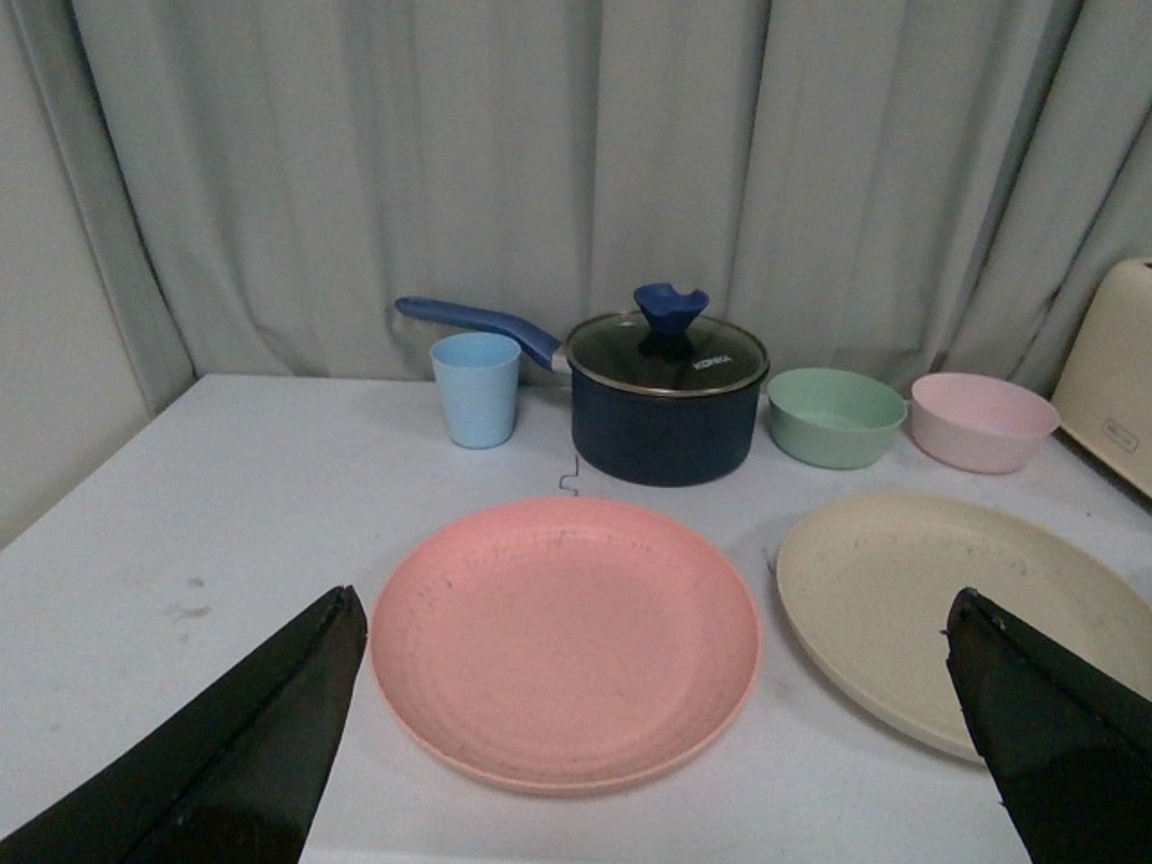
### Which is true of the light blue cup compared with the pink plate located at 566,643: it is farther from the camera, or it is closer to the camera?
farther

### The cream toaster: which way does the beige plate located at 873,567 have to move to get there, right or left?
right

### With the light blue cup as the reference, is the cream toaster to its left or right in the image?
right

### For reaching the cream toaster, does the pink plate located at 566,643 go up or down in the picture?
up

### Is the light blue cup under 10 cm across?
yes

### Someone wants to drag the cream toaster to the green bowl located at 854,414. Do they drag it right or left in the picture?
left

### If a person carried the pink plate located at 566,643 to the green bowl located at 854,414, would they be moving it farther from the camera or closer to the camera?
farther

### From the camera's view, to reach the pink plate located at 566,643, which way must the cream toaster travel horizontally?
left

